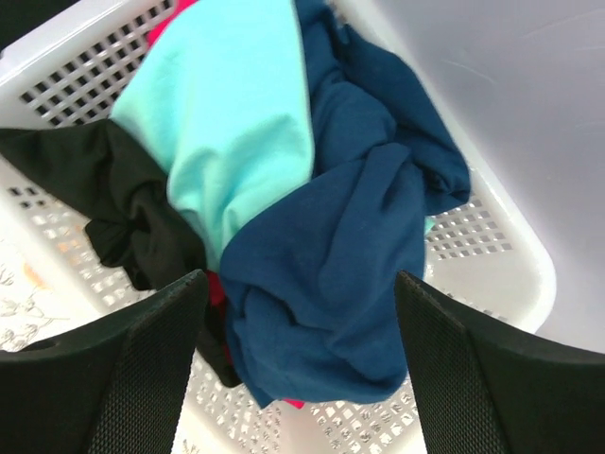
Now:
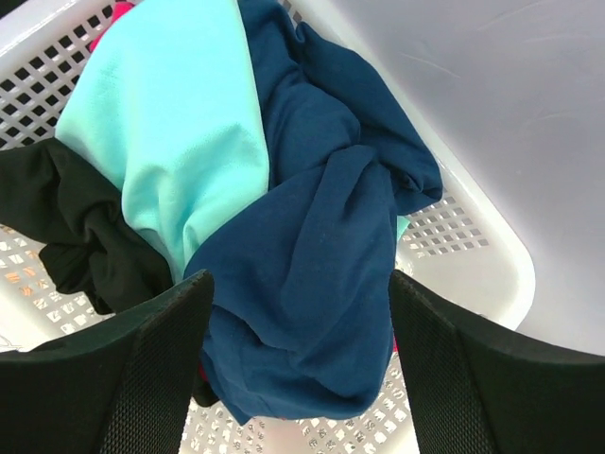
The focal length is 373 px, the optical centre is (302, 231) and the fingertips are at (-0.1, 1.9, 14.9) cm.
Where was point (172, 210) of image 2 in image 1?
[217, 193]
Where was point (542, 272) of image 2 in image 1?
[564, 278]
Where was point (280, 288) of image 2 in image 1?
[318, 272]
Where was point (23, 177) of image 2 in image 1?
[78, 153]
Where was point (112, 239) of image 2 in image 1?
[157, 217]
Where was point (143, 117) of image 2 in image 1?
[199, 103]
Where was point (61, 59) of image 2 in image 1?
[120, 45]
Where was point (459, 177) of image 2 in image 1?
[488, 180]
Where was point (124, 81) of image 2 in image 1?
[183, 69]
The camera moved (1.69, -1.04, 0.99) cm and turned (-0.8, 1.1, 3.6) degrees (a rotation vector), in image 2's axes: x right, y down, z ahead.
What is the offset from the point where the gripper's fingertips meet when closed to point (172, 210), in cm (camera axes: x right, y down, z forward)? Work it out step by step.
In image 1: (217, 193)
Lens distortion: small
With the camera's turn undone = (217, 193) rotated by (0.8, -1.1, -3.6) degrees = (207, 193)
Disparity in x = 207 - 172 = 35 px
Pixels from centre = 207 - 302 = -95 px
Depth = (focal length * move right - pixels from centre * move ahead) / disparity = (373 * 1.69 - (-95) * 0.99) / 35 = (630.37 - (-94.05)) / 35 = 724.42 / 35 = 20.7 cm
Right of the camera = (x - centre x) * depth / focal length = (172 - 302) * 20.7 / 373 = -7.2 cm
Down from the camera = (y - centre y) * depth / focal length = (210 - 231) * 20.7 / 373 = -1.2 cm
From the fingertips = (right, down, depth) - fingertips = (-7.2, -1.2, 20.7) - (-0.1, 1.9, 14.9) = (-7.1, -3.1, 5.8) cm
Between the fingers? no
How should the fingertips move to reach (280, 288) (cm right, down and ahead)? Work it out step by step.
In image 1: (318, 272)
Lens distortion: small
With the camera's turn undone = (318, 272) rotated by (0.8, -1.1, -3.6) degrees = (313, 266)
Disparity in x = 313 - 280 = 33 px
Pixels from centre = 313 - 302 = 11 px
Depth = (focal length * move right - pixels from centre * move ahead) / disparity = (373 * 1.69 - 11 * 0.99) / 33 = (630.37 - 10.89) / 33 = 619.48 / 33 = 18.8 cm
Right of the camera = (x - centre x) * depth / focal length = (280 - 302) * 18.8 / 373 = -1.1 cm
Down from the camera = (y - centre y) * depth / focal length = (288 - 231) * 18.8 / 373 = 2.9 cm
From the fingertips = (right, down, depth) - fingertips = (-1.1, 2.9, 18.8) - (-0.1, 1.9, 14.9) = (-1.0, 1.0, 3.9) cm
Between the fingers? no
